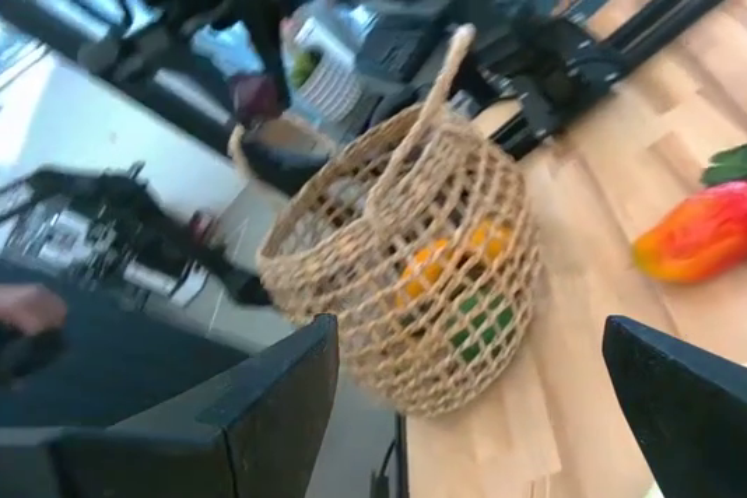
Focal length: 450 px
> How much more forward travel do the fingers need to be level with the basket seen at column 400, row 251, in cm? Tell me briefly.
Around 27.9 cm forward.
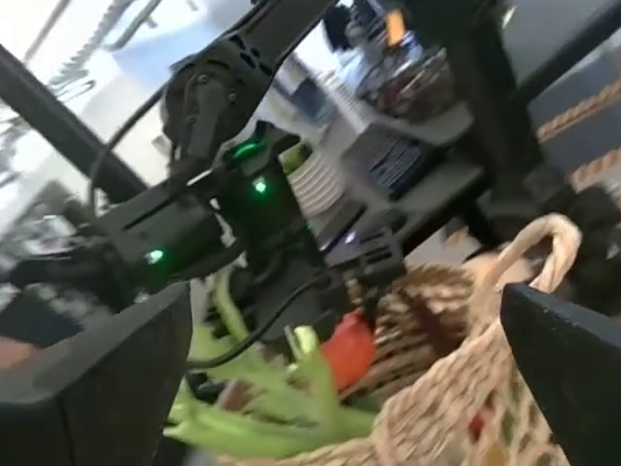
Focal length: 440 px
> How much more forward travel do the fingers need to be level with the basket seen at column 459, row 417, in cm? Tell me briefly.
Around 12.1 cm forward.
